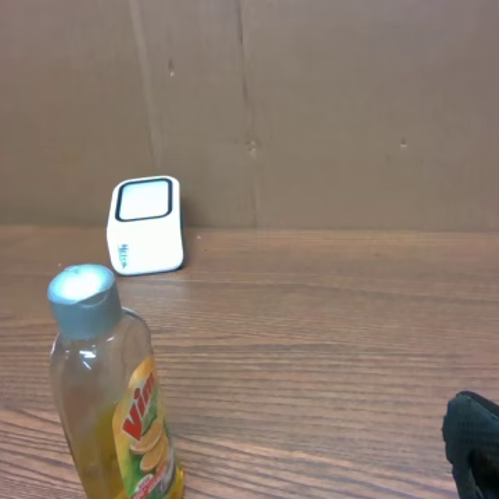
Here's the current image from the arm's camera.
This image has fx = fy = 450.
Query: fingertips to the bottle at column 103, row 372 under 21cm? Reply YES or NO.
Result: YES
